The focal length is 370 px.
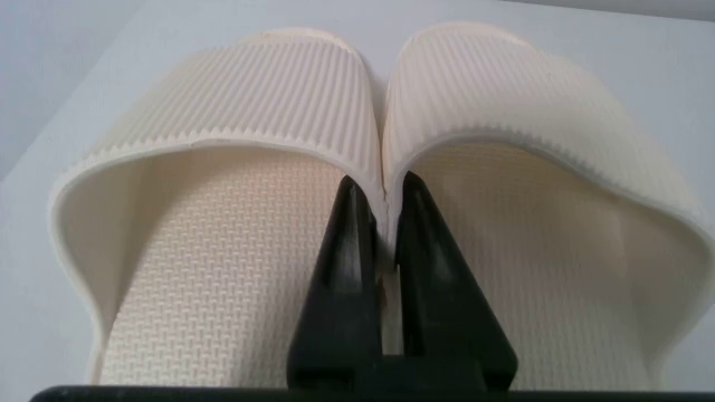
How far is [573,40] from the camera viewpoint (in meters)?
0.209

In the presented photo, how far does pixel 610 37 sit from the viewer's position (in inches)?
8.22

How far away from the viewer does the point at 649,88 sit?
18.7cm

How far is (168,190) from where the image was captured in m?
0.153

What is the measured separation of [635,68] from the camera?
0.641 ft

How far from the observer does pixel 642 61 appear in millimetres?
198

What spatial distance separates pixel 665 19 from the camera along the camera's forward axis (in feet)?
0.702
